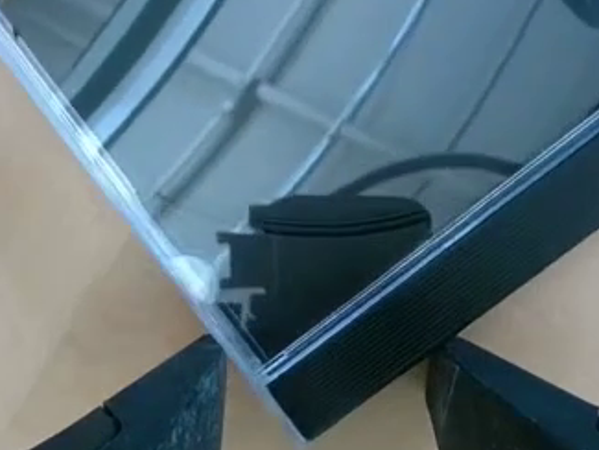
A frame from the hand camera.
- How far do you reckon the spot at pixel (82, 130) is from the spot at pixel (61, 233)? Give it in cm. Just the number.
= 2.0
- how far away is the spot at pixel (268, 174) from the camera in this shot
Give it in cm. Just the number.
= 11.0
- Quick one: depth of the spot at pixel (61, 233)? Give it in cm. Just the number.
= 11.1
- Can you tell how far the spot at pixel (467, 32) is from the camera? Give it in cm. Just the number.
= 11.0
- From this vantage point, how far off is the spot at pixel (369, 65)? Give it in cm. Just the number.
= 11.0
